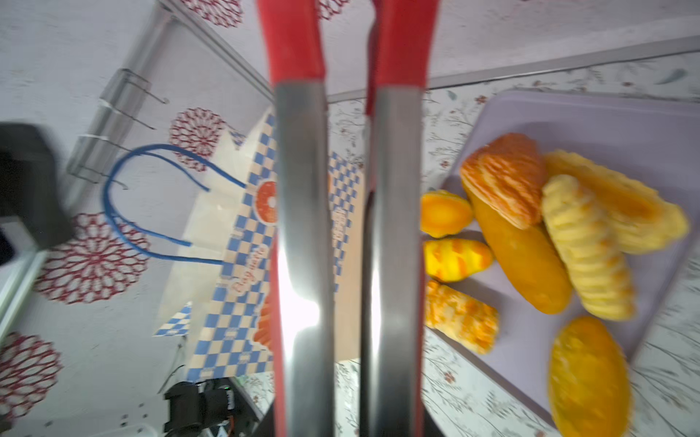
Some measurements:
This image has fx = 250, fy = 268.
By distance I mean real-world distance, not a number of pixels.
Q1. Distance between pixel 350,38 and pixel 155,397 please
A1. Around 77.2 centimeters.

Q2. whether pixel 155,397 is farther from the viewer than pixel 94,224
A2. No.

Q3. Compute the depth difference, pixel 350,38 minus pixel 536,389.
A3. Around 24.5 centimeters.

